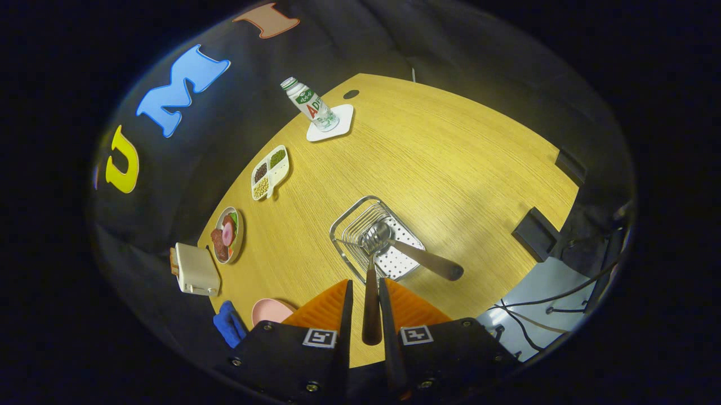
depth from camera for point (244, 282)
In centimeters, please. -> approximately 40.5 centimeters
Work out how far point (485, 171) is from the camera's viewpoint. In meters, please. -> approximately 0.250 meters
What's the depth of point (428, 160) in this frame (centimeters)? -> approximately 30.4 centimeters
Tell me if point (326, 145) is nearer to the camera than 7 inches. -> no
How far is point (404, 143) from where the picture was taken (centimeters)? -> approximately 34.0 centimeters
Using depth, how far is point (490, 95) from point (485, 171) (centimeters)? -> approximately 49.0 centimeters
